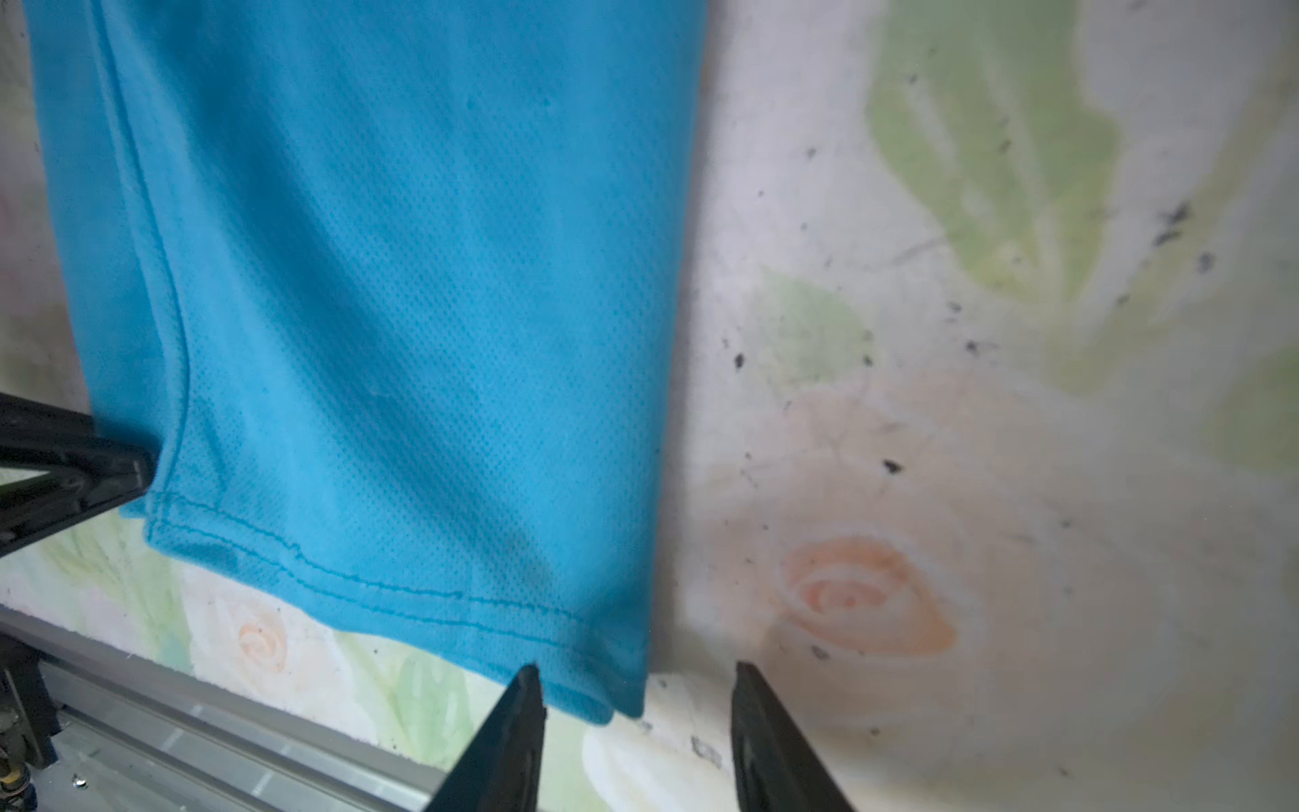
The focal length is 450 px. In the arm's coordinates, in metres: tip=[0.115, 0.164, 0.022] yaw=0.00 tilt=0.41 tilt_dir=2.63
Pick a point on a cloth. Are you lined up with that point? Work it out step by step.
Cloth: at (367, 201)
Spot straight below the gripper: (641, 669)
Error right in the image ≈ -0.064 m
Error up in the image ≈ 0.092 m
Image right, in the arm's axes = (cos(yaw), sin(yaw)) = (cos(0.00), sin(0.00)) = (1.000, 0.000)
Image up, in the arm's axes = (-sin(yaw), cos(yaw)) = (0.000, 1.000)
Move = error right · image right + error up · image up = -0.064 · (1.000, 0.000) + 0.092 · (0.000, 1.000) = (-0.064, 0.092) m
Goal = tip + move = (0.115, 0.164) + (-0.064, 0.092) = (0.051, 0.256) m
Distance to move = √((-0.064)² + 0.092²) = 0.112 m
Lined up (within 0.02 m)? 0.112 ≥ 0.02, so no
